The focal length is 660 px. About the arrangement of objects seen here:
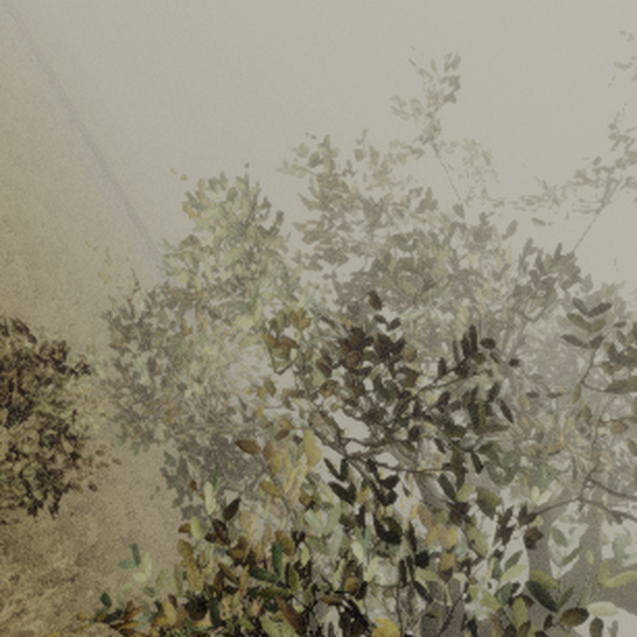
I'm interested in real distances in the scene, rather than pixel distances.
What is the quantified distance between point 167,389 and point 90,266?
38.3 ft

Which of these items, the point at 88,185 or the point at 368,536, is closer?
the point at 368,536

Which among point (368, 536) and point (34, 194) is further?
point (34, 194)

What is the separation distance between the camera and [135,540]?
13.6m

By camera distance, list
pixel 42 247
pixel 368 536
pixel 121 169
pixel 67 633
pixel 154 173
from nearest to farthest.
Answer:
pixel 368 536 → pixel 67 633 → pixel 42 247 → pixel 121 169 → pixel 154 173

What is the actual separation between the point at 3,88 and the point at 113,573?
16752 millimetres

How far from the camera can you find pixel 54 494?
25.6ft

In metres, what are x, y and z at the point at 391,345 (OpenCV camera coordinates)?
(0.50, 0.16, 5.26)

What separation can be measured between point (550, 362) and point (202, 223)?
8.78 m

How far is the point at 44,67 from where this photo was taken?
29.6 metres

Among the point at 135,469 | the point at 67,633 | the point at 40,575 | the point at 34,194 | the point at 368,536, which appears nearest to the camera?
the point at 368,536

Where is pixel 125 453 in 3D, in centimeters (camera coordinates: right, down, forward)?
(-446, 297, 1516)

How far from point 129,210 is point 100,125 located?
43.7 feet

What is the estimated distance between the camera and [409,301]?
10387 millimetres

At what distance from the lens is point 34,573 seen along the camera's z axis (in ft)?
30.3

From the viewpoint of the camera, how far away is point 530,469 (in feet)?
22.8

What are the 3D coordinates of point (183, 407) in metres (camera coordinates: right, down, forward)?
(-2.26, 1.38, 10.92)

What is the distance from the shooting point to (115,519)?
1295 centimetres

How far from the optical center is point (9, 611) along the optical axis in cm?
800

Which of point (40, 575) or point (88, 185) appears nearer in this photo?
point (40, 575)
